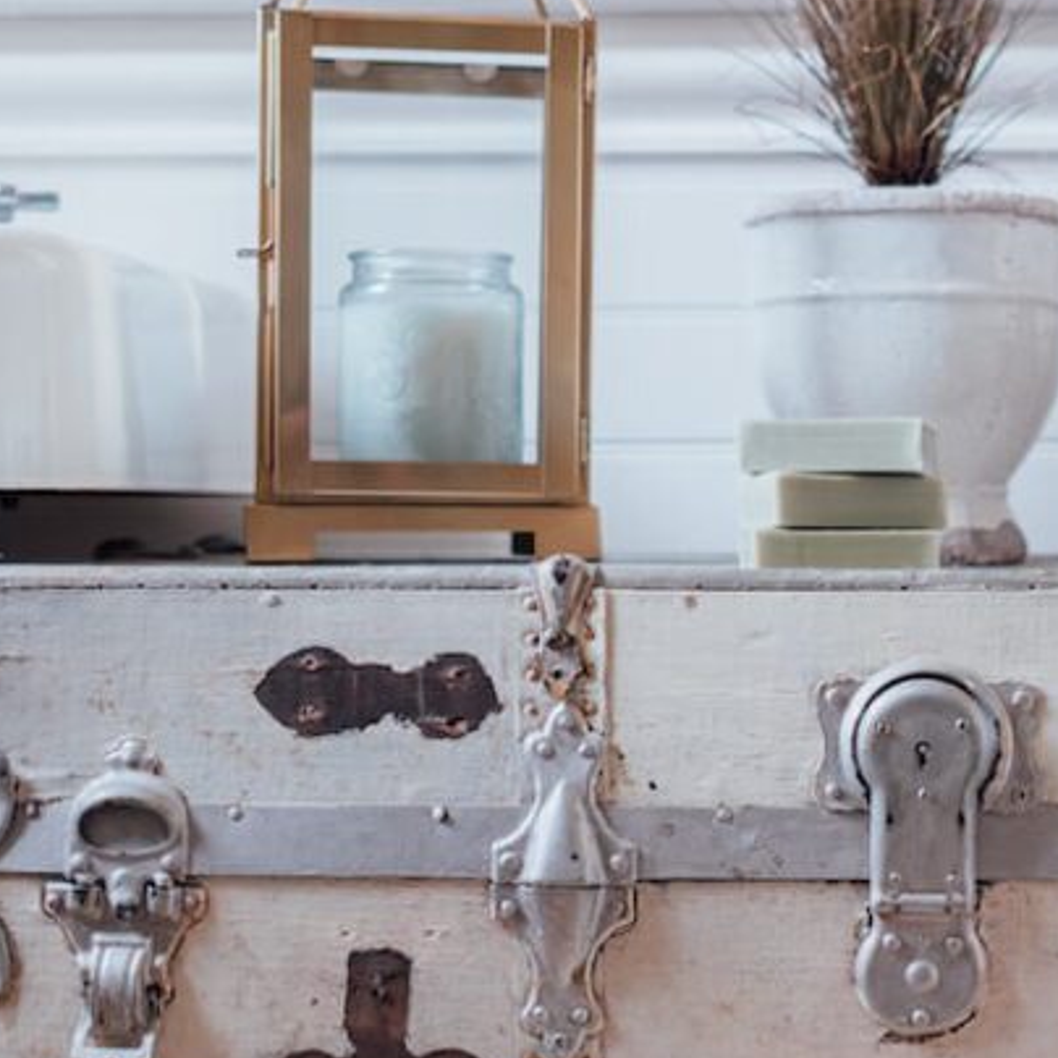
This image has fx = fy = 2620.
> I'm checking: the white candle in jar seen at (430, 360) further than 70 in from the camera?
No.
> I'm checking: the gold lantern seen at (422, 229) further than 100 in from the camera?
No.
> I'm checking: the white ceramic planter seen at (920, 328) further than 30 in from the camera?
Yes.
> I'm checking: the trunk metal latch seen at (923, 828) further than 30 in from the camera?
Yes.
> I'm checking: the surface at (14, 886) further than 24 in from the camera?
Yes.
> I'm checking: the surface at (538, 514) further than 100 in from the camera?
No.
